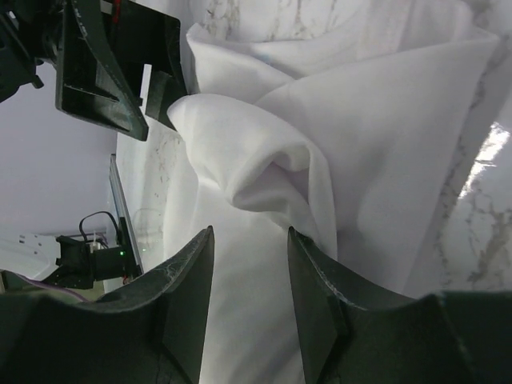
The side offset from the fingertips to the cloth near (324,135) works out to 3.6 centimeters right.
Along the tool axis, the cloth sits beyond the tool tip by 4.0 centimeters.
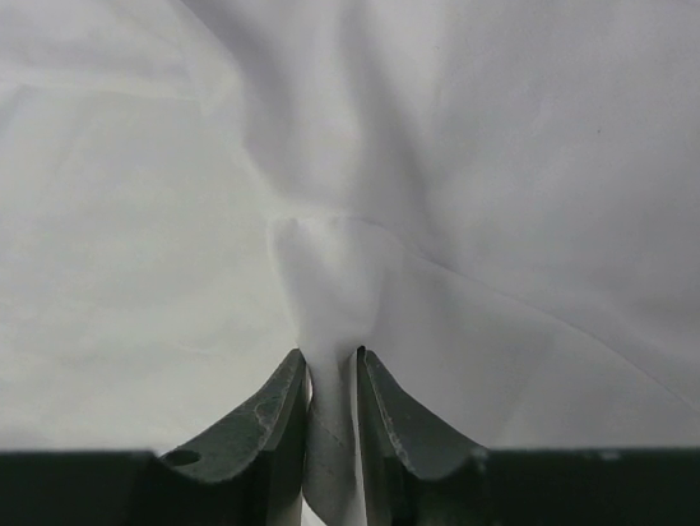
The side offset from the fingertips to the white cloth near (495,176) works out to 5.5 centimeters right.
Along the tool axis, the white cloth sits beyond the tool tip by 5.6 centimeters.
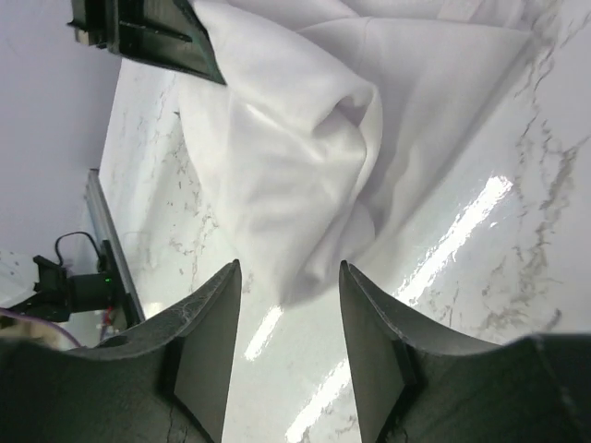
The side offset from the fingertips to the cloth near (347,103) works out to 2.7 centimeters right.
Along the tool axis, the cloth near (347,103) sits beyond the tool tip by 7.0 centimeters.
